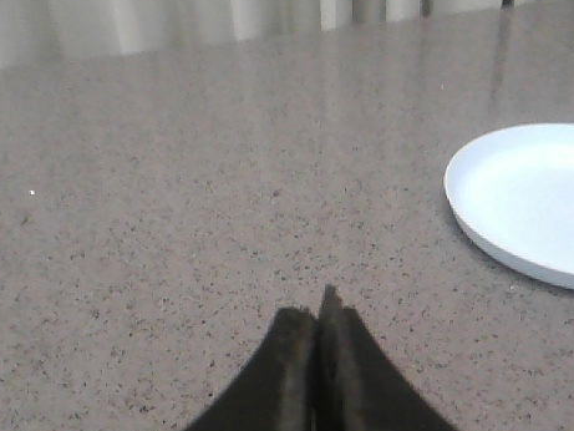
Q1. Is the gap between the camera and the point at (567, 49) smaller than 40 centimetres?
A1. No

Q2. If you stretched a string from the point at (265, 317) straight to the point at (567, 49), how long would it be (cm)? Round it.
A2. 50

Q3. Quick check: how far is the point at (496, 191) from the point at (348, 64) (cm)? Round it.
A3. 29

